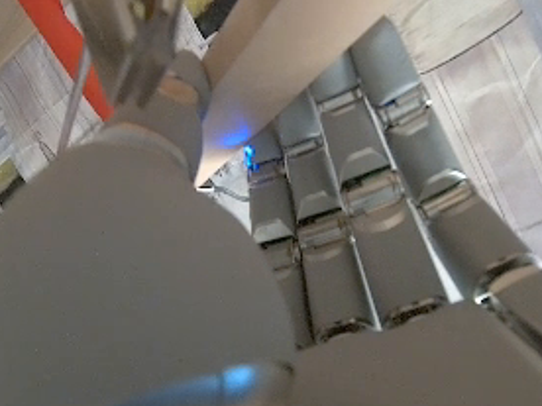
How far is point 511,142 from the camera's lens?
1.655 feet

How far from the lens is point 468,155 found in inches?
20.51

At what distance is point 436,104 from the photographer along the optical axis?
0.518 meters

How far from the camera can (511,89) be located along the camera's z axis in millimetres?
492

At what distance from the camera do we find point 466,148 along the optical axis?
0.519 metres

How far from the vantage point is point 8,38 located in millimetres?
602

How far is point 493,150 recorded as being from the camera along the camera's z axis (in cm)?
51.2

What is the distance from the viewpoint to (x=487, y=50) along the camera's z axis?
48.9 centimetres
